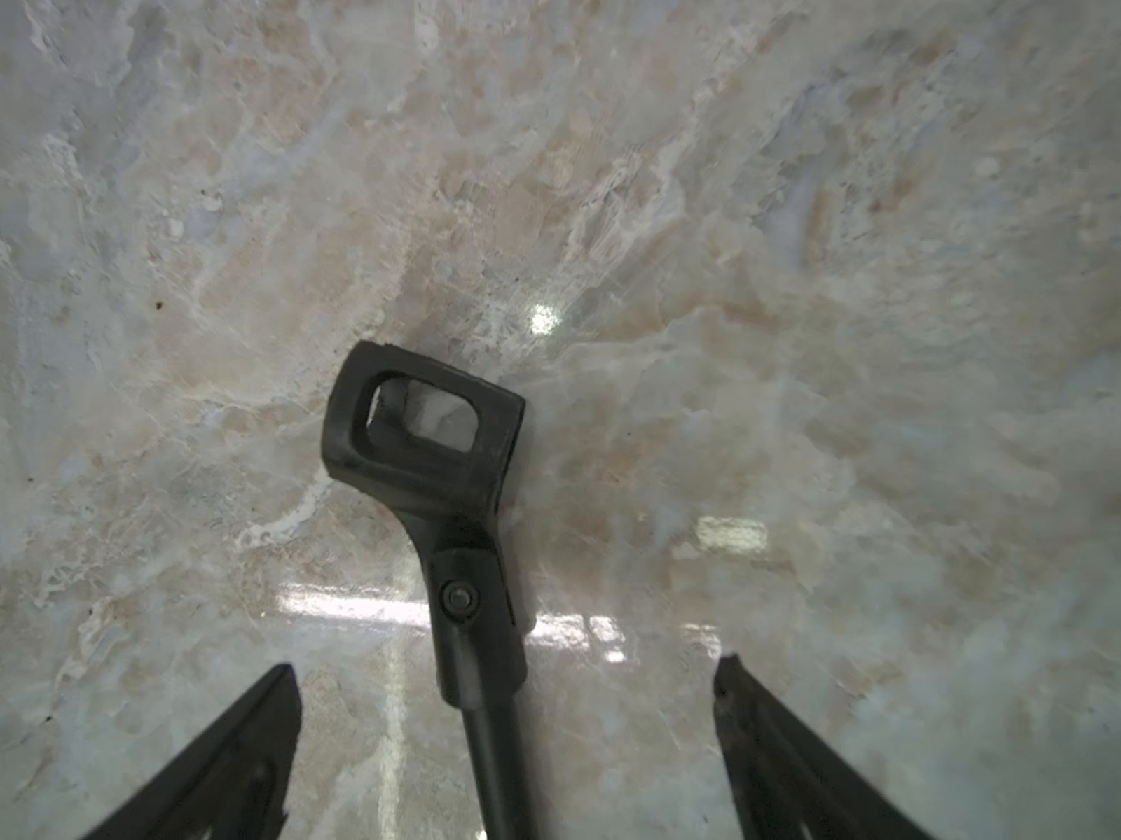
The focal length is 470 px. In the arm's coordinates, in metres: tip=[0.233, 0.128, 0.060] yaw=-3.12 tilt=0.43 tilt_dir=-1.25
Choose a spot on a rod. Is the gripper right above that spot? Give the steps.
Rod: at (481, 603)
Going straight down, the gripper lands at: (540, 581)
Error right in the image ≈ -0.014 m
Error up in the image ≈ 0.003 m
Image right, in the arm's axes = (cos(yaw), sin(yaw)) = (cos(-3.12), sin(-3.12)) = (-1.000, -0.022)
Image up, in the arm's axes = (-sin(yaw), cos(yaw)) = (0.022, -1.000)
Move = error right · image right + error up · image up = -0.014 · (-1.000, -0.022) + 0.003 · (0.022, -1.000) = (0.014, -0.003) m
New position = tip + move = (0.233, 0.128) + (0.014, -0.003) = (0.247, 0.125) m
Length of the move = √(0.014² + (-0.003)²) = 0.014 m
Lined up (within 0.02 m)? 0.014 < 0.02, so yes
